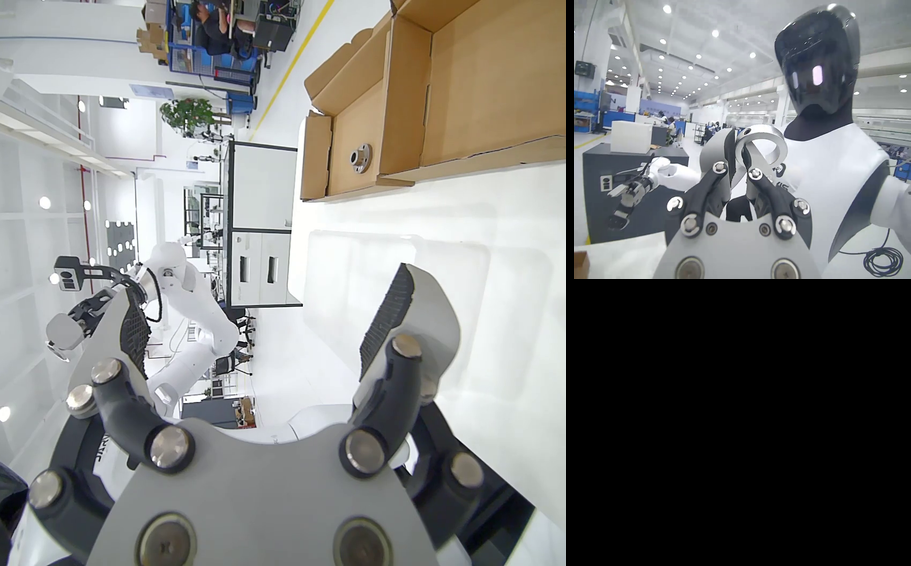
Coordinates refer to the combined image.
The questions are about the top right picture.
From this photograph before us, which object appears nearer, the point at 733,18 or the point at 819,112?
the point at 819,112

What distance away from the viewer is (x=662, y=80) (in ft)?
22.519

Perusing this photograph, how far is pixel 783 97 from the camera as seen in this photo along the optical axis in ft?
19.573

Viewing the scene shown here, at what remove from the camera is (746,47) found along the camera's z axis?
4758 millimetres

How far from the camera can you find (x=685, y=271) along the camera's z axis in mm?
45

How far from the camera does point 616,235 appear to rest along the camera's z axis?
963 mm

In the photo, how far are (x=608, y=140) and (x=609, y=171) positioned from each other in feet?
14.176

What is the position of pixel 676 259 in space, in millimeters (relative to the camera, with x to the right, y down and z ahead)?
(-25, 48, 48)

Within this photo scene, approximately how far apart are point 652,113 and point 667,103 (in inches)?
46.69

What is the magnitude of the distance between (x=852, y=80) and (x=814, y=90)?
75 millimetres

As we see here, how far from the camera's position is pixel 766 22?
361.4cm

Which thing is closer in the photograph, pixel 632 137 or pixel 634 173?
pixel 634 173

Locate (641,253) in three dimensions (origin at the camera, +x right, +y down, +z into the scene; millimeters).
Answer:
(-389, 451, 463)

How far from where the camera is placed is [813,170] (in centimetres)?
22.1

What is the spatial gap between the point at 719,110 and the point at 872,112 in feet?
24.122

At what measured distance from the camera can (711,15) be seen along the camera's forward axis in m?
3.644

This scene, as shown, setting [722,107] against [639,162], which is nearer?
[639,162]
